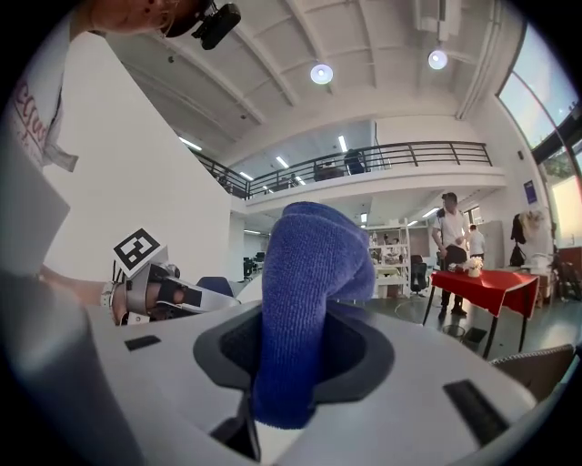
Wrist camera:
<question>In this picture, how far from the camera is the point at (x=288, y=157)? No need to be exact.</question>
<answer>6.0 m</answer>
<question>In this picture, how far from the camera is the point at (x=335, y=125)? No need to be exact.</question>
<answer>3.5 m</answer>
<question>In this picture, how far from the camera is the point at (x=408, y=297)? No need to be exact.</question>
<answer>2.3 m</answer>
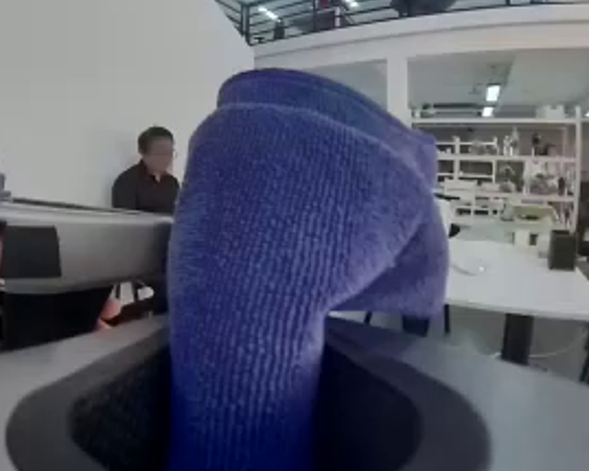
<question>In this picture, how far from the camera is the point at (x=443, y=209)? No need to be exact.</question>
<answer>1.3 m</answer>
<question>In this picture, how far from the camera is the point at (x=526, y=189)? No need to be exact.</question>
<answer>3.4 m</answer>
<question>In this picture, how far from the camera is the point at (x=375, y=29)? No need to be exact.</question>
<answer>3.5 m</answer>
